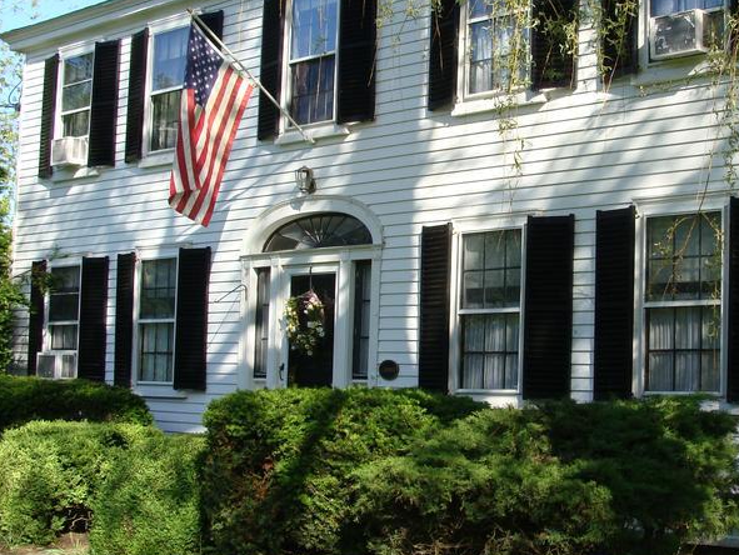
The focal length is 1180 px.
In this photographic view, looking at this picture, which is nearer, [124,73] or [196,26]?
[196,26]

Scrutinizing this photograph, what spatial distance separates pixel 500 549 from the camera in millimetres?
7463

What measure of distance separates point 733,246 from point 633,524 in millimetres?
3023

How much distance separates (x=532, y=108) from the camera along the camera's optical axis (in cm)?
1144

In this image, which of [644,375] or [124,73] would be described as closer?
[644,375]

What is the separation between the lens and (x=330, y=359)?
44.2 ft

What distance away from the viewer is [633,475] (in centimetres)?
750

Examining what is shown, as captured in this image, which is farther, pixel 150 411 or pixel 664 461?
pixel 150 411

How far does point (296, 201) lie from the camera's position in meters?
13.8

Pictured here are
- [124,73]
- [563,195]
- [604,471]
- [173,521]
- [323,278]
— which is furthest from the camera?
[124,73]

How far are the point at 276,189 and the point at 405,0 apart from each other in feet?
9.88

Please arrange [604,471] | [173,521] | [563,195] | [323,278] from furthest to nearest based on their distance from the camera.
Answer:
[323,278] > [563,195] > [173,521] > [604,471]

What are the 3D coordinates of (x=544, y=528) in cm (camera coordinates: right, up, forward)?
(109, -155, 733)

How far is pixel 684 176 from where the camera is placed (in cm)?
1016

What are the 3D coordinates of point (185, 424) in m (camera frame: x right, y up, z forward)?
(-2.27, -1.82, 15.04)

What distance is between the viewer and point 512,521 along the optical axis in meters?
7.50

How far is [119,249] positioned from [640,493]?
1054 centimetres

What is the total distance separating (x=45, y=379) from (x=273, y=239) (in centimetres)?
353

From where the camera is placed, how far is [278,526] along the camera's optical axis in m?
8.81

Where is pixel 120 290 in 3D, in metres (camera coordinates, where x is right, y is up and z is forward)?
(-3.32, -0.16, 16.18)

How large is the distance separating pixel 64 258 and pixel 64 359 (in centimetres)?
144

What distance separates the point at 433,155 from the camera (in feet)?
40.6

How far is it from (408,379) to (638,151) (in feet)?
11.7
